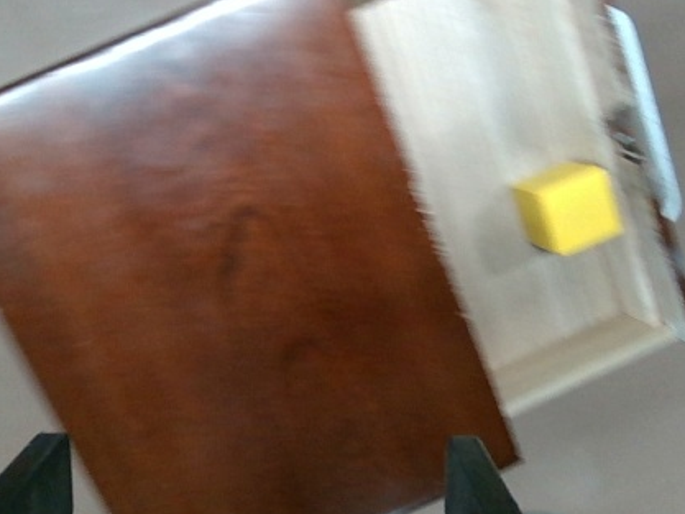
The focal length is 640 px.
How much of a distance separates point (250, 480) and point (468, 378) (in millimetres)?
152

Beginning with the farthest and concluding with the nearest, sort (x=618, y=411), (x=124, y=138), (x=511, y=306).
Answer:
(x=618, y=411) → (x=511, y=306) → (x=124, y=138)

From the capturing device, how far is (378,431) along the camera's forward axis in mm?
413

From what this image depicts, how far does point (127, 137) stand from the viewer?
345mm

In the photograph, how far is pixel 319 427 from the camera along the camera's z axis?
40.6 cm

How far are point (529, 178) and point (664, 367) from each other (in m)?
0.32

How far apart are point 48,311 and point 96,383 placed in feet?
0.17

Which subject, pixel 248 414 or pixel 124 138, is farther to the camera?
pixel 248 414

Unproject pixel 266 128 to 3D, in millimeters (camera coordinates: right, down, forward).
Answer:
(-43, -73, 355)

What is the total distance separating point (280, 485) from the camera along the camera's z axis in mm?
412

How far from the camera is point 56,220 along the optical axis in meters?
0.35

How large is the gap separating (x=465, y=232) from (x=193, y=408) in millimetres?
236

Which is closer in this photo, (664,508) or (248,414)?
(248,414)

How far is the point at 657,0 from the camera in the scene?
58.6 centimetres

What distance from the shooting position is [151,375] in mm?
381

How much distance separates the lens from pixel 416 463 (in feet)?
1.39

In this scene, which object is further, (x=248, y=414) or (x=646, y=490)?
(x=646, y=490)

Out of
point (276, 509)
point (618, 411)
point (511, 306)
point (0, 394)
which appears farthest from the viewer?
point (618, 411)

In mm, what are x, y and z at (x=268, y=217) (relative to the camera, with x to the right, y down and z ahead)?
(-43, -23, 368)

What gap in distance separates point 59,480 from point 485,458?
96 millimetres

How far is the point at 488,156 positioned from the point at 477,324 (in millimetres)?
130

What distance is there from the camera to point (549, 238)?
463 mm

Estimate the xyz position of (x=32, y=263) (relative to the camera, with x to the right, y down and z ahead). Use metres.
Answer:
(-0.178, 0.004, 0.354)
